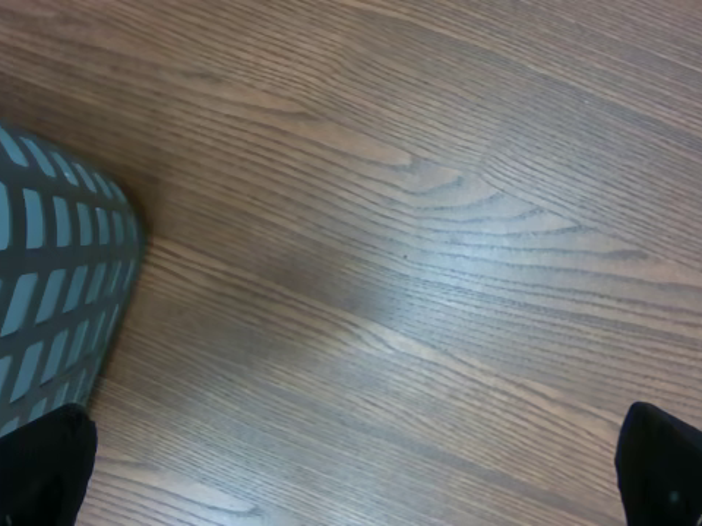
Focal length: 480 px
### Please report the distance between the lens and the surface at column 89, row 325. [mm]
Around 263 millimeters.

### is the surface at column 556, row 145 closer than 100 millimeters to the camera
No.

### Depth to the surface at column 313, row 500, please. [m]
Around 0.354 meters.

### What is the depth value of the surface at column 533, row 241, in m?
Around 0.347 meters.

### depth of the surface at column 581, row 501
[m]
Around 0.358 meters.

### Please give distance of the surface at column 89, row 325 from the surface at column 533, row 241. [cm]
Around 29.5 centimeters.

